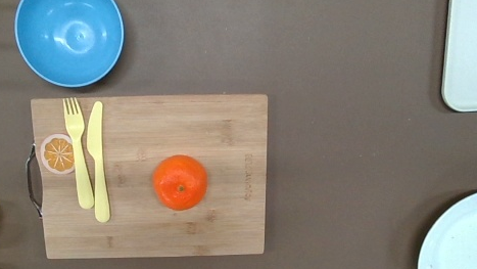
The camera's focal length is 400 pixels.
Q: width of the orange at pixel (179, 178)?
(A) 7.2 cm (B) 4.4 cm
A: A
Q: Give me the range from the camera to the orange at pixel (179, 178).
(A) 51.9 cm (B) 25.5 cm
A: A
Q: How far from the camera would you say the wooden cutting board at pixel (218, 129) is?
(A) 33.8 cm (B) 20.3 cm (C) 56.1 cm
A: C
